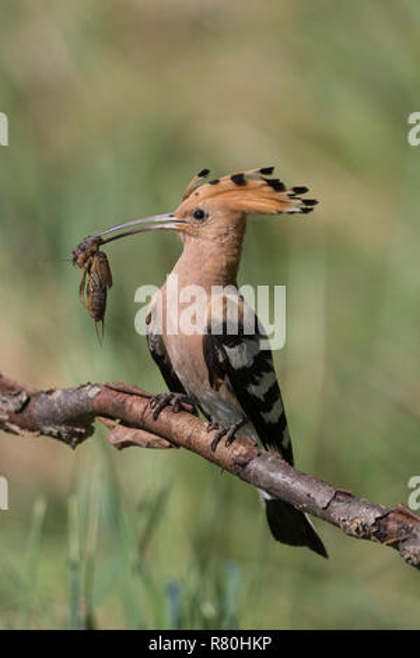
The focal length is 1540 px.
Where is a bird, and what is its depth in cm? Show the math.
Pixel: (226, 324)
Opposite edges: (200, 172), (276, 539)
Size in the image = sqrt((276 - 200)**2 + (539 - 172)**2) = 375 px
Physical size ~ 21.0 cm
Distance = focal length * physical size / size in the image = 1540 * 21.0 / 375 = 86.2 cm
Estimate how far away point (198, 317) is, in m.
0.855
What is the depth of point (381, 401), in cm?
96.8
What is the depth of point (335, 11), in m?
1.144
